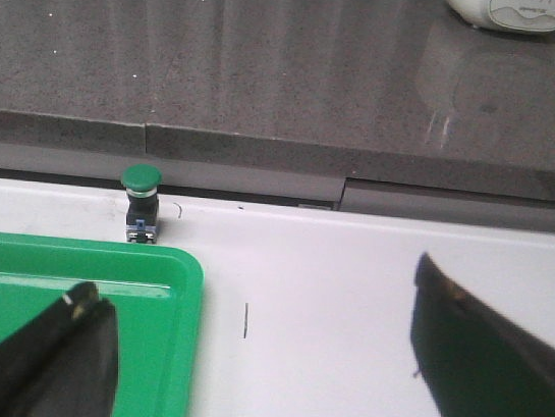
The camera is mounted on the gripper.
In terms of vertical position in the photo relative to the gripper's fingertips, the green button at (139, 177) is further up.
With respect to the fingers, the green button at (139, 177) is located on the left.
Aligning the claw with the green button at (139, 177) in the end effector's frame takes 11.3 cm left and 9.9 cm down.
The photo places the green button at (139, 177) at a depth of 48.3 cm.
